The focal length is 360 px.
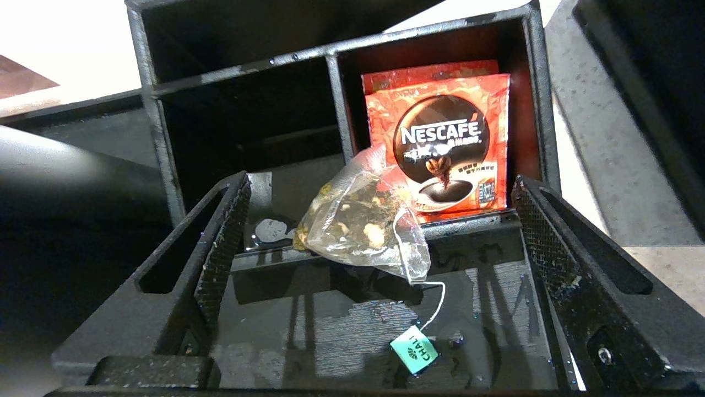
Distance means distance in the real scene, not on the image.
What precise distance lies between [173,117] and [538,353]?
0.214 m

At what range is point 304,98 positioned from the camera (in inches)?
6.87

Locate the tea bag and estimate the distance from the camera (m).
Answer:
(364,221), 0.133 m

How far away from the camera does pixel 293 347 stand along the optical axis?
7.99 inches

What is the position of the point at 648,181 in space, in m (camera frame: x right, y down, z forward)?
(0.161, -0.012, 0.194)

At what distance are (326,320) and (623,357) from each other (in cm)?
15.7

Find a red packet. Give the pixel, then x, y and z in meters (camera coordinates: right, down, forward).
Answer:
[440, 138], at (0.040, -0.030, 0.166)

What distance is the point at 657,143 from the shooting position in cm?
19.0

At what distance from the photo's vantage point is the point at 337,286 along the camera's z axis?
20.4cm

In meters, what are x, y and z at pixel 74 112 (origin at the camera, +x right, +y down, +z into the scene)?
(-0.184, -0.059, 0.233)

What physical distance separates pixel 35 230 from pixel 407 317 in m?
0.166

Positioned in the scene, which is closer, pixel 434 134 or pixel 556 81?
pixel 434 134

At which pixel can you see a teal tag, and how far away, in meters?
(413, 349), 0.192 meters

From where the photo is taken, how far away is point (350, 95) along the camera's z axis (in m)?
0.158

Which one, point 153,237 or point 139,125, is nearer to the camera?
point 153,237

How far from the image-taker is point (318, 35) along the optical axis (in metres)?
0.177

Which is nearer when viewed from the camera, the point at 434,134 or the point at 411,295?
the point at 434,134

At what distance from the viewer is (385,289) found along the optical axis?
201mm

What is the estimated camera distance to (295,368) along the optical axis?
0.659ft

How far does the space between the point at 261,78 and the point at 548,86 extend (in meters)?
0.116
